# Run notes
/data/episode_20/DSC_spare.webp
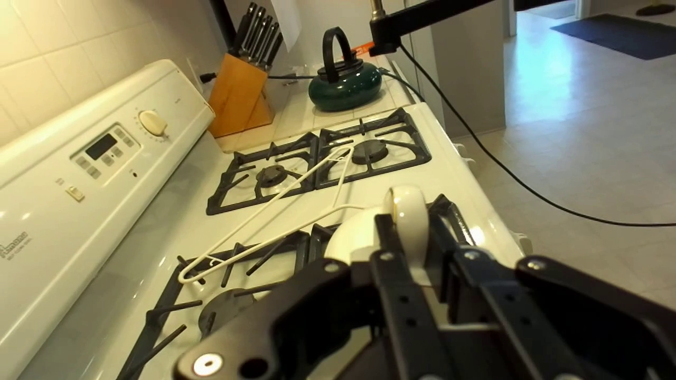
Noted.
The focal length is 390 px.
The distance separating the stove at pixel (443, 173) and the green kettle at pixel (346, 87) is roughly 23.0 inches.
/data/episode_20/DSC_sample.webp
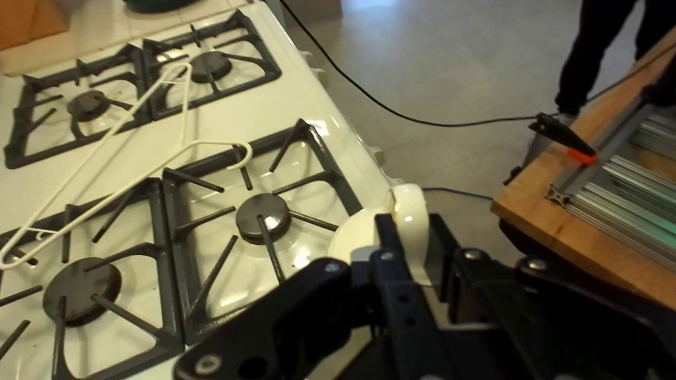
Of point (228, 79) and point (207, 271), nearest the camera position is point (207, 271).
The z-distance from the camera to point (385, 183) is 19.7 inches.
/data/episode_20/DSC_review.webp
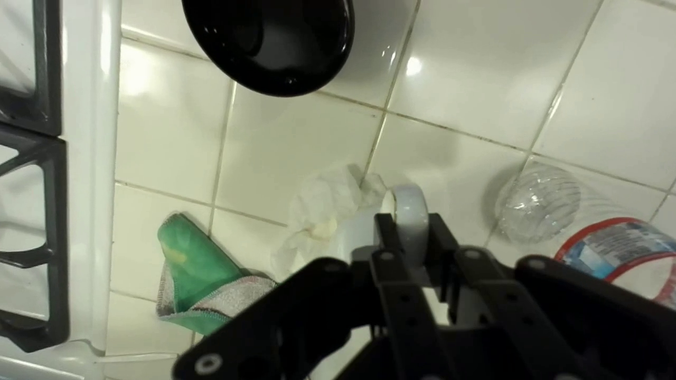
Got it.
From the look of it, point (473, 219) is 12.1 inches from the camera.
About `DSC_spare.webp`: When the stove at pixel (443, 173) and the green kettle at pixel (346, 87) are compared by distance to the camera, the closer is the stove.
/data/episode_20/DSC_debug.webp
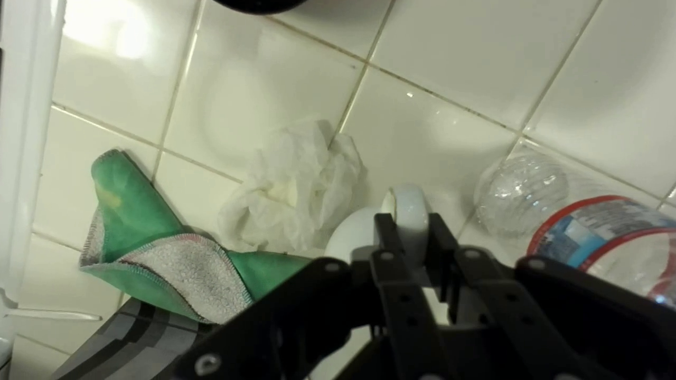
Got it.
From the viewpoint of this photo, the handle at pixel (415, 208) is 6.3 inches away.
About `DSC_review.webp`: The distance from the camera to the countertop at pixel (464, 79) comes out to 10.5 inches.
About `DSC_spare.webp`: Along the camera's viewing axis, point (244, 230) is 28.9 inches out.
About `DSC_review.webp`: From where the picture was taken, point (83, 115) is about 11.9 inches away.
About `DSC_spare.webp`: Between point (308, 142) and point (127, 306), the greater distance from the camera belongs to point (308, 142).
